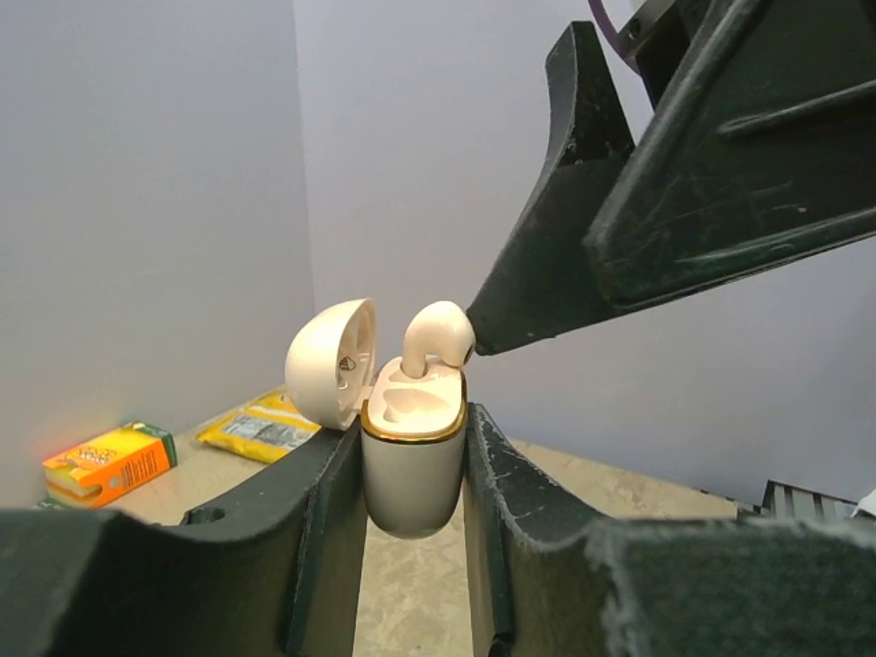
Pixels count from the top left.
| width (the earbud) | 1.9 cm. |
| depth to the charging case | 10.7 cm. |
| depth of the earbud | 13.4 cm. |
